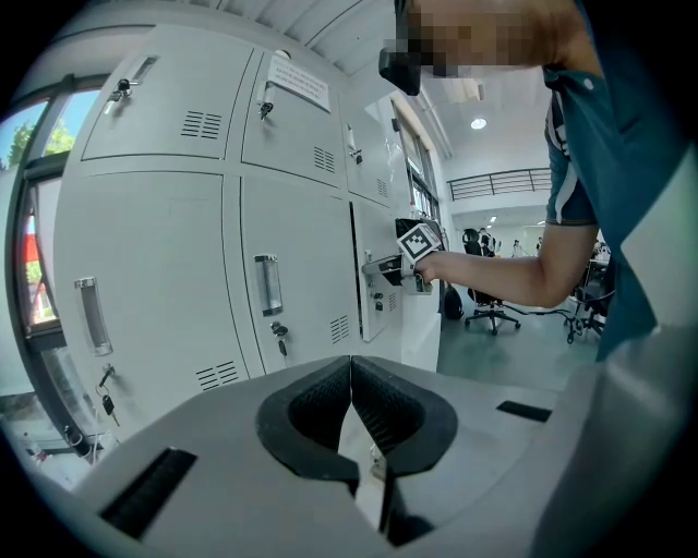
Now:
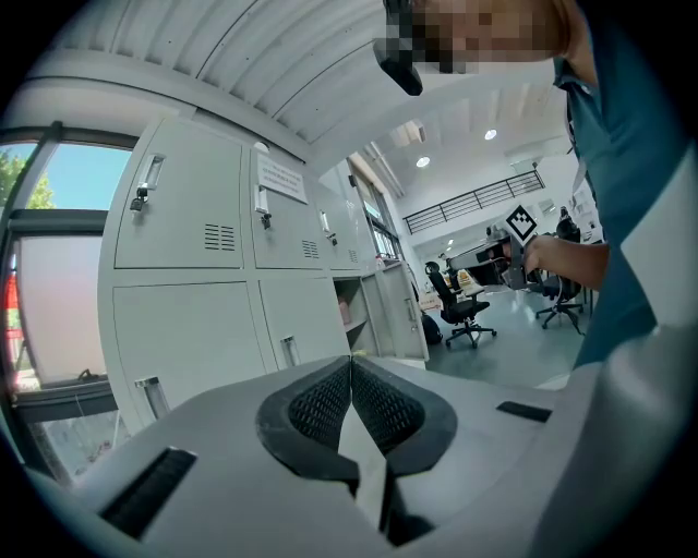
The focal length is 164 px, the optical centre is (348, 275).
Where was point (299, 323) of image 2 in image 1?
[290, 242]
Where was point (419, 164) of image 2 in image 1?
[473, 125]
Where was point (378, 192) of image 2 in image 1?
[424, 147]
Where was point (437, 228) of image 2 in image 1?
[483, 200]
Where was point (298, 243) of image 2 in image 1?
[308, 148]
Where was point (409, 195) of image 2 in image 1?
[458, 158]
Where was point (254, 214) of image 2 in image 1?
[253, 106]
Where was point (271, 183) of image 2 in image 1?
[283, 82]
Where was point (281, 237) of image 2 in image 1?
[286, 135]
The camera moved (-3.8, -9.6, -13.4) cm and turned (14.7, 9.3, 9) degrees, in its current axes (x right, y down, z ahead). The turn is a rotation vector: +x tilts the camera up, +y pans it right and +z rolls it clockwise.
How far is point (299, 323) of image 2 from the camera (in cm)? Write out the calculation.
In image 1: (290, 242)
Lens distortion: small
Corrected for the turn = (290, 242) rotated by (-14.7, -9.3, -9) degrees = (257, 296)
Disparity in x = 257 - 299 = -42 px
Pixels from centre = 257 - 348 = -91 px
Depth = (focal length * move right - pixels from centre * move ahead) / disparity = (164 * (-3.8) - (-91) * (-13.4)) / (-42) = (-623.2 - 1219.4) / (-42) = -1842.6 / (-42) = 43.9 cm
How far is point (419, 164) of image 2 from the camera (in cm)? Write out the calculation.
In image 1: (473, 125)
Lens distortion: too large to triangulate
Depth: about 559.4 cm
